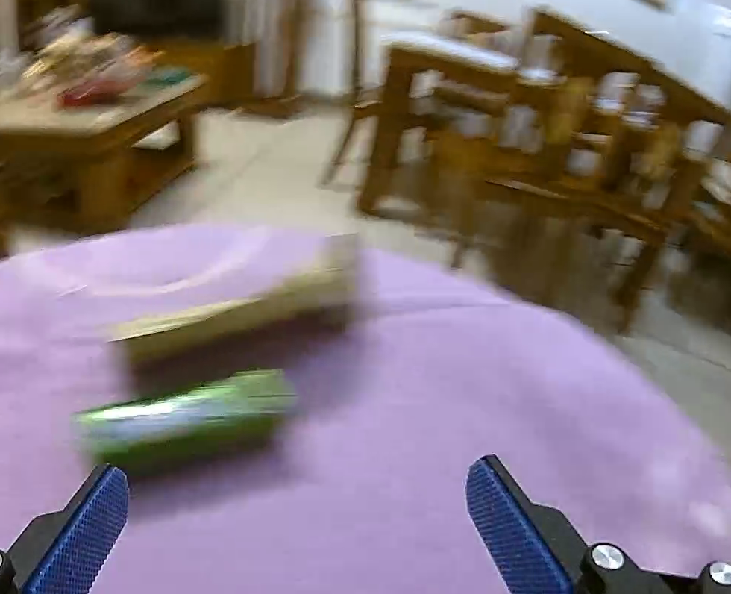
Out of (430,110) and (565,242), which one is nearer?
(565,242)

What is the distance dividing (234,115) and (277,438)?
2.994 m

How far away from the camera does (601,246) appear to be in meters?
2.280

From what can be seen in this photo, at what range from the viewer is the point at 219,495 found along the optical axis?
0.148 meters

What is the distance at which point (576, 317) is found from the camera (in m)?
1.678

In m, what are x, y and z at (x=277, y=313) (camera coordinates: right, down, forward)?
(-0.038, 0.007, 0.195)

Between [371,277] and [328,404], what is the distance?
0.319ft

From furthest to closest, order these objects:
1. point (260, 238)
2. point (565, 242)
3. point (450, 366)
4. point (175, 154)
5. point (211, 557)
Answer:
point (175, 154)
point (565, 242)
point (260, 238)
point (450, 366)
point (211, 557)

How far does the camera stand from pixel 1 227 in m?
0.683

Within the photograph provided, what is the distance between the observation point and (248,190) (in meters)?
1.911

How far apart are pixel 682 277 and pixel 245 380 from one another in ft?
8.063

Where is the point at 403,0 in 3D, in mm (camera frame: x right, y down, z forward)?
(337, -2041, 2701)

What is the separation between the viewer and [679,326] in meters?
1.884

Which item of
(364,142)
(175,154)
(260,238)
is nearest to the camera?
(260,238)

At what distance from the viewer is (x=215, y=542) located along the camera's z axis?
13.4cm

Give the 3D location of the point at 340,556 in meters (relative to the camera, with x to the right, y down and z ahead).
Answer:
(-0.006, 0.088, 0.140)

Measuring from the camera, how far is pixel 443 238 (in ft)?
6.252

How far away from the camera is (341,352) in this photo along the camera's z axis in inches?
8.53

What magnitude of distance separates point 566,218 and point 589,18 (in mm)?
2255

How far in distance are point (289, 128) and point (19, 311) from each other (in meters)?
2.701

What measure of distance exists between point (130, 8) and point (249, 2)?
90.6 cm

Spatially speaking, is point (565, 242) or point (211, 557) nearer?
point (211, 557)

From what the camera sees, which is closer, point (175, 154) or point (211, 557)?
point (211, 557)
